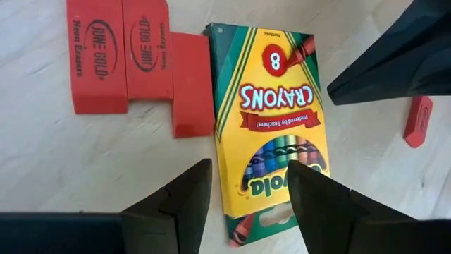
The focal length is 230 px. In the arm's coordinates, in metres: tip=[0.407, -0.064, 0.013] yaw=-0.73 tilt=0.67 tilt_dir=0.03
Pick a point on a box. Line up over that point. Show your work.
Box: pixel (270, 129)
Going straight down, the gripper lands at: (244, 168)
Error right in the picture ~ 0.015 m
Error up in the picture ~ 0.020 m
Picture right, in the arm's axes = (cos(yaw), sin(yaw)) = (cos(-0.73), sin(-0.73)) = (0.745, -0.667)
Picture up, in the arm's axes = (-sin(yaw), cos(yaw)) = (0.667, 0.745)
Move = error right * picture right + error up * picture up = 0.015 * (0.745, -0.667) + 0.020 * (0.667, 0.745) = (0.025, 0.005) m
Target = tip + move = (0.407, -0.064) + (0.025, 0.005) = (0.432, -0.059) m
Distance to move = sqrt(0.025**2 + 0.005**2) = 0.025 m
Lined up before the move (within 0.02 m)? 0.025 >= 0.02, so no
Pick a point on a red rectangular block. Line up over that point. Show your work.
Red rectangular block: pixel (146, 13)
Going straight down, the gripper lands at: (244, 168)
Error right in the picture ~ -0.048 m
Error up in the picture ~ 0.070 m
Picture right, in the arm's axes = (cos(yaw), sin(yaw)) = (cos(-0.73), sin(-0.73)) = (0.745, -0.667)
Picture up, in the arm's axes = (-sin(yaw), cos(yaw)) = (0.667, 0.745)
Move = error right * picture right + error up * picture up = -0.048 * (0.745, -0.667) + 0.070 * (0.667, 0.745) = (0.011, 0.084) m
Target = tip + move = (0.407, -0.064) + (0.011, 0.084) = (0.418, 0.020) m
Distance to move = sqrt(0.011**2 + 0.084**2) = 0.085 m
Lined up before the move (within 0.02 m)? 0.085 >= 0.02, so no
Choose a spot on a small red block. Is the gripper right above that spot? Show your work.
Small red block: pixel (417, 124)
Going straight down, the gripper lands at: (244, 168)
Error right in the picture ~ 0.185 m
Error up in the picture ~ 0.032 m
Picture right, in the arm's axes = (cos(yaw), sin(yaw)) = (cos(-0.73), sin(-0.73)) = (0.745, -0.667)
Picture up, in the arm's axes = (-sin(yaw), cos(yaw)) = (0.667, 0.745)
Move = error right * picture right + error up * picture up = 0.185 * (0.745, -0.667) + 0.032 * (0.667, 0.745) = (0.159, -0.100) m
Target = tip + move = (0.407, -0.064) + (0.159, -0.100) = (0.566, -0.164) m
Distance to move = sqrt(0.159**2 + (-0.100)**2) = 0.188 m
Lined up (within 0.02 m)? 0.188 >= 0.02, so no
